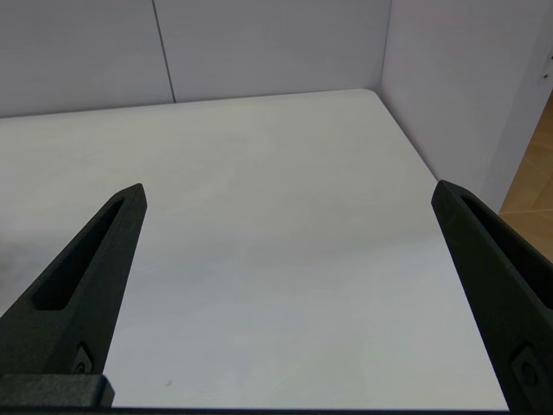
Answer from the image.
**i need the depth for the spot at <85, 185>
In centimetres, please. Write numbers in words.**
forty-nine centimetres

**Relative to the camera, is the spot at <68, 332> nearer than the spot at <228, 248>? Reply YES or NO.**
YES

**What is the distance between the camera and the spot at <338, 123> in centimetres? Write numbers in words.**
sixty centimetres

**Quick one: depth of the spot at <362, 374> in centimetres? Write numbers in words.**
twenty-seven centimetres

